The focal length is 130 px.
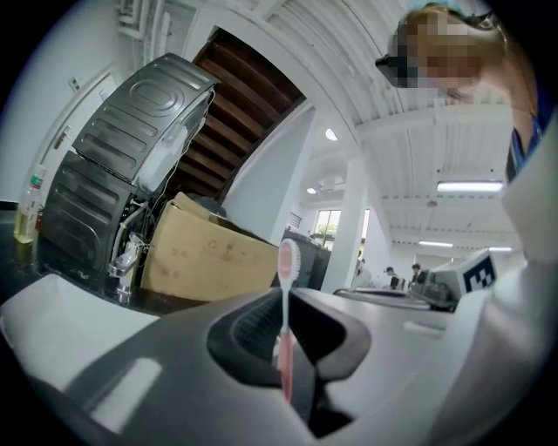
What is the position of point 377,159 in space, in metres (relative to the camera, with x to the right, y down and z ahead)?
(1.615, -1.058, 1.802)

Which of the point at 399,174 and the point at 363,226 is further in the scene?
the point at 399,174

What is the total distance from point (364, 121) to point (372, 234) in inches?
142.09

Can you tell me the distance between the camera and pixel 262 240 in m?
0.54

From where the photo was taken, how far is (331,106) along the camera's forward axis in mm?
1091

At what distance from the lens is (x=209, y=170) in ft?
6.06

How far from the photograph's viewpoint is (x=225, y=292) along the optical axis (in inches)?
18.31

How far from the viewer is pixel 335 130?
135.9cm

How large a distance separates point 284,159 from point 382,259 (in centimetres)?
458.3

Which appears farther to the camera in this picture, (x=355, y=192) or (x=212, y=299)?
(x=355, y=192)

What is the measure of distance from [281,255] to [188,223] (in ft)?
1.29

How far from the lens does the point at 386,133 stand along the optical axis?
119.3 centimetres

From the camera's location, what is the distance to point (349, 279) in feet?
4.02

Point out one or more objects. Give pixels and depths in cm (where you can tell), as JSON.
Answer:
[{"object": "grey machine", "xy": [132, 175]}, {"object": "cardboard box", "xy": [205, 257], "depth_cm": 40.9}, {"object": "pink toothbrush", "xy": [287, 297], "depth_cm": 9.9}]

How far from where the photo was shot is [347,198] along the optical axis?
153.9 cm

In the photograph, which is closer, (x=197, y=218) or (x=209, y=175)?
(x=197, y=218)

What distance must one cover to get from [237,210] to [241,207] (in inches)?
3.04

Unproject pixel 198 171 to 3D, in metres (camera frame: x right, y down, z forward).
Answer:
(-1.345, -0.841, 1.861)
